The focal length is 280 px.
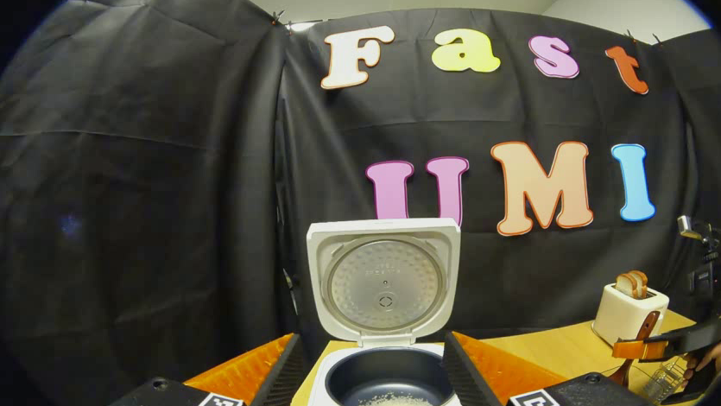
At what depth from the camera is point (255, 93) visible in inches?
32.69

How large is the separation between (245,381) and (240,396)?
0.044 feet

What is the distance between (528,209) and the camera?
73.0 centimetres

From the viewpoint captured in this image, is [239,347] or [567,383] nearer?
[567,383]

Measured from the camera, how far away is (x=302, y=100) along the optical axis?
0.955m

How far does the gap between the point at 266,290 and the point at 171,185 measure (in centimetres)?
43.6

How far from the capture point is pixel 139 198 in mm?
426

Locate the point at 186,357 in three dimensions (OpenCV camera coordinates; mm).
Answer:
(-406, 392, 445)

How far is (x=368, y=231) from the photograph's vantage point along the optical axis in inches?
15.70

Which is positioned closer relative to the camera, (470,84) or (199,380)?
(199,380)

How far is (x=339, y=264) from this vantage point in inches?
16.56

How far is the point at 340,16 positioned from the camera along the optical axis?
103.2cm

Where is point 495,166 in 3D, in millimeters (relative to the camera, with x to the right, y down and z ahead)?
(413, -132, 772)

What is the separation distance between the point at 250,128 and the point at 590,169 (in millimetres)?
1114

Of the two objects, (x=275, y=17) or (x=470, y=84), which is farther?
(x=275, y=17)

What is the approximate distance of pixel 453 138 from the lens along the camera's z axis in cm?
81.6

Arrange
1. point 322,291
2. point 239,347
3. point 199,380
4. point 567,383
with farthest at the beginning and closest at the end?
point 239,347
point 322,291
point 199,380
point 567,383

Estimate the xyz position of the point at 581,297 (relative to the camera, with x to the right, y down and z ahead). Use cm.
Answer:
(73.4, 35.0, 64.8)

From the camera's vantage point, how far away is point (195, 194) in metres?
0.588

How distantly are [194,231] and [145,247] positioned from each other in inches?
6.03

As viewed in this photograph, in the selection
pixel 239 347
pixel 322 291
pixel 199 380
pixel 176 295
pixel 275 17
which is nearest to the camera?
pixel 199 380

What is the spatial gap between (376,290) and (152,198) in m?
0.497

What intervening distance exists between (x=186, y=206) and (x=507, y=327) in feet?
3.334
